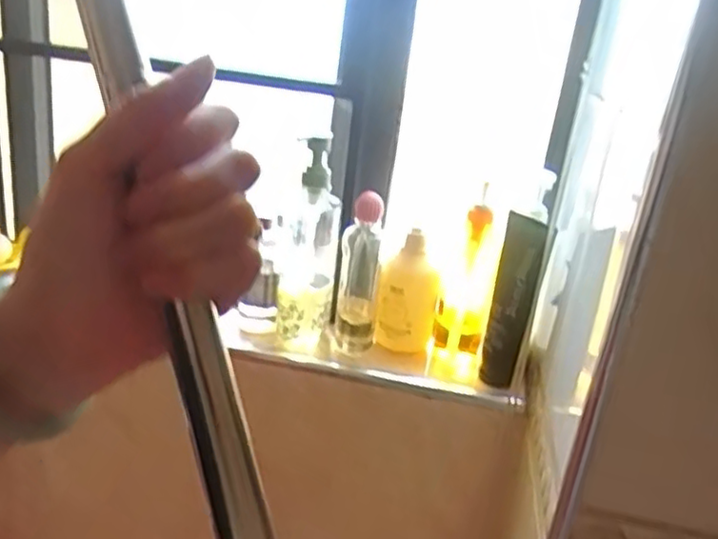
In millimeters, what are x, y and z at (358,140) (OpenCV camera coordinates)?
(-1, -159, 842)

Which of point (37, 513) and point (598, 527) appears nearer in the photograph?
point (598, 527)

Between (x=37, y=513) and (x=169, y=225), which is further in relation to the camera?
(x=37, y=513)

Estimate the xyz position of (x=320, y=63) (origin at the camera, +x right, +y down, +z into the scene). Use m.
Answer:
(-0.065, -0.347, 1.148)

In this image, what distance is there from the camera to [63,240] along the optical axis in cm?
25.2

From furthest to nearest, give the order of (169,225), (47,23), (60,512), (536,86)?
(60,512)
(47,23)
(536,86)
(169,225)

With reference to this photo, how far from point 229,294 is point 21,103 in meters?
0.880

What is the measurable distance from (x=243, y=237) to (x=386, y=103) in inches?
22.79

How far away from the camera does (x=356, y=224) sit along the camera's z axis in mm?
817

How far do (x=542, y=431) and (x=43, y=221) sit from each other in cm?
62.4

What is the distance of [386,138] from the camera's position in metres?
0.830

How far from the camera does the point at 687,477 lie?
53.5 centimetres

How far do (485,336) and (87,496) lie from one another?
66.9 cm

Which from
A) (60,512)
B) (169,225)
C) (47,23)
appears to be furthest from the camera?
(60,512)

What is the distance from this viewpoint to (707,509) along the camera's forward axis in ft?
1.793

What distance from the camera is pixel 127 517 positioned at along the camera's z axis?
105.4 centimetres

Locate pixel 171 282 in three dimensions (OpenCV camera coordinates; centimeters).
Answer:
(-7.1, 0.5, 25.8)

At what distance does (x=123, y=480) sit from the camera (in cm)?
104.9

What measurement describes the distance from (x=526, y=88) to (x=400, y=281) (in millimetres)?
268

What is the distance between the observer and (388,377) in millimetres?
842

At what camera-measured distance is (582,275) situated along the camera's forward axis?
788 millimetres

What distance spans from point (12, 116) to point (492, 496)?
857 mm

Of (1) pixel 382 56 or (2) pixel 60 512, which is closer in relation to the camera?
(1) pixel 382 56
